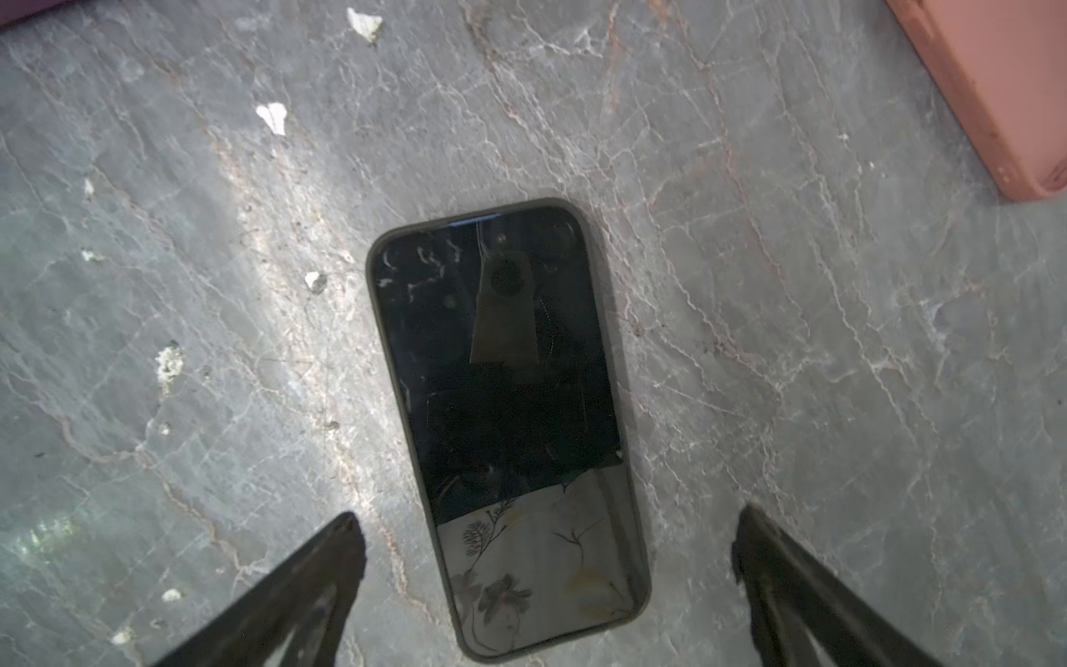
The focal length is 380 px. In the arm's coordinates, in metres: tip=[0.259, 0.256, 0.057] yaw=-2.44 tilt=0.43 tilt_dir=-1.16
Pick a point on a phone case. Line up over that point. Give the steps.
Phone case: at (991, 47)
Spot straight below the gripper: (527, 463)
Offset right in the image ~ 0.185 m
Offset up in the image ~ 0.149 m
Image right, in the arm's axes = (cos(yaw), sin(yaw)) = (cos(-2.44), sin(-2.44)) = (-0.764, -0.645)
Image up, in the arm's axes = (-sin(yaw), cos(yaw)) = (0.645, -0.764)
Move = offset right * image right + offset up * image up = 0.185 * (-0.764, -0.645) + 0.149 * (0.645, -0.764) = (-0.045, -0.233) m
Target = tip + move = (0.259, 0.256) + (-0.045, -0.233) = (0.214, 0.023) m
Distance to move = sqrt((-0.045)**2 + (-0.233)**2) = 0.237 m
Lined up before moving (within 0.02 m)? 0.237 >= 0.02, so no
